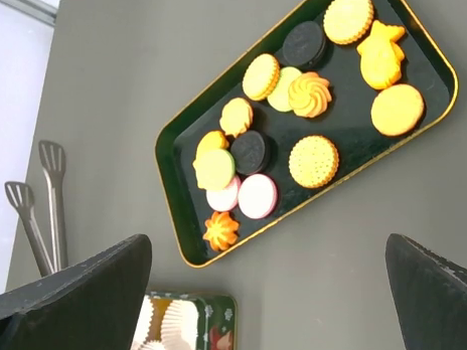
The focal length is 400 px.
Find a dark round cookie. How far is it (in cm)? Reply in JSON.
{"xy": [305, 42], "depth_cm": 38.1}
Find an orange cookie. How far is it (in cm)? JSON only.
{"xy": [236, 120], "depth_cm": 41.1}
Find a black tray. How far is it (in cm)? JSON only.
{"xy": [345, 123], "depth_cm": 35.7}
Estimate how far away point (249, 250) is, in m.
0.40
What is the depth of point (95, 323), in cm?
10.2
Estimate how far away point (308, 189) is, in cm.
36.8
